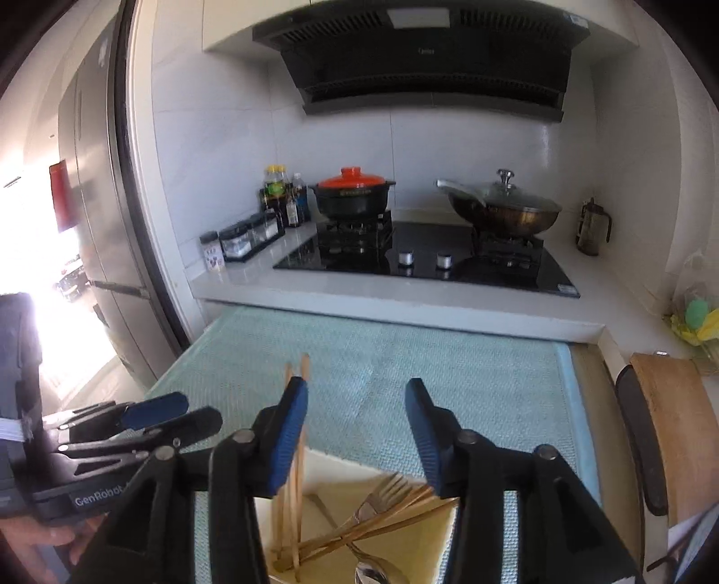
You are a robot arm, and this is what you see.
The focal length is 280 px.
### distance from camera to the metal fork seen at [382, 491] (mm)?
189

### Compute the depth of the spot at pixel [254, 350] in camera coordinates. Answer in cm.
51.6

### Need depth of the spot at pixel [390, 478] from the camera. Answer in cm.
18.6

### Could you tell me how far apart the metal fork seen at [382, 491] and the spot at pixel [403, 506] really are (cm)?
2.3

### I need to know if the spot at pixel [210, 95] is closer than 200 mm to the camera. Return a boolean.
False

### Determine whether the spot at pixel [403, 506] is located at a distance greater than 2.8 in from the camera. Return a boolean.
True

